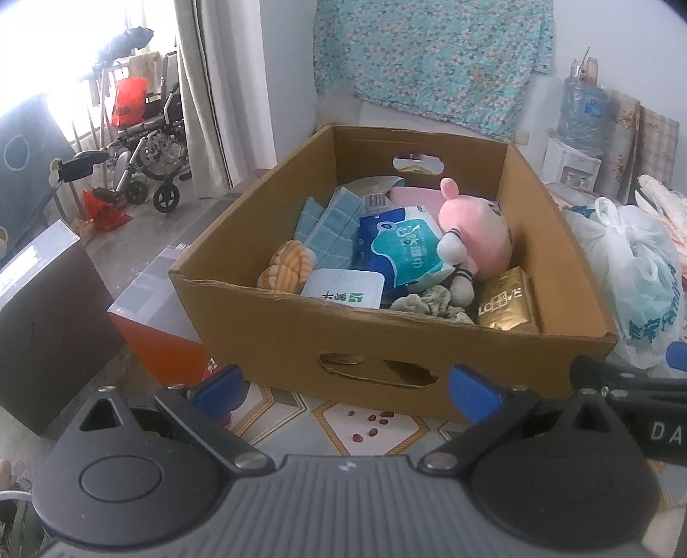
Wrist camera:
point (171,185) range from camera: 1.450 metres
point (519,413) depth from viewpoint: 0.073 metres
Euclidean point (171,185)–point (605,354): 1.810 metres
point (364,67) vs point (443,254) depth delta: 1.180 metres
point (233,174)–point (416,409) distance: 1.544 metres
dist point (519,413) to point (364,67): 1.887 metres
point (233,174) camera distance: 1.458 metres
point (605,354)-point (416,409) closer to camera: Point (605,354)
